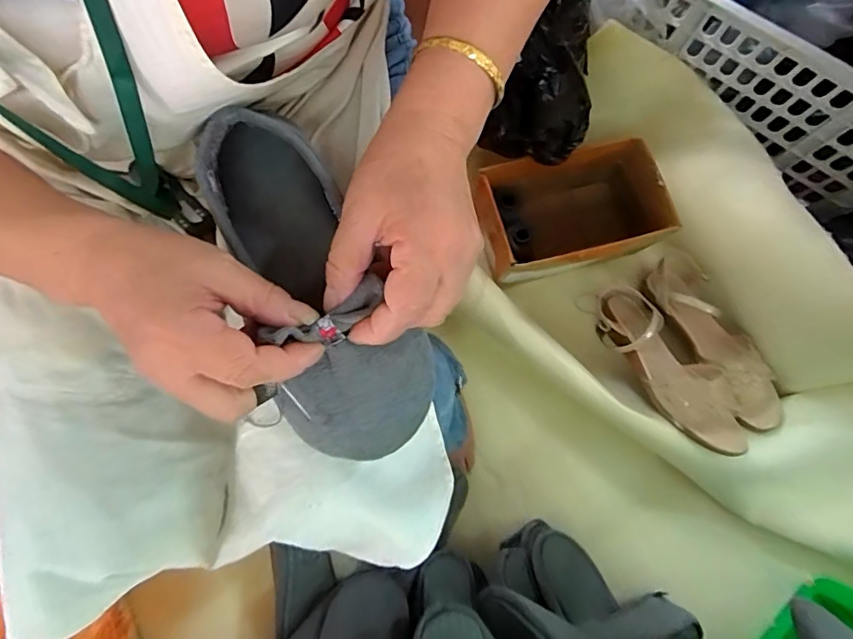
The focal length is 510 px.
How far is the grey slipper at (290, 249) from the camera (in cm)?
30.2
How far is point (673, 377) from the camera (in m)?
0.651
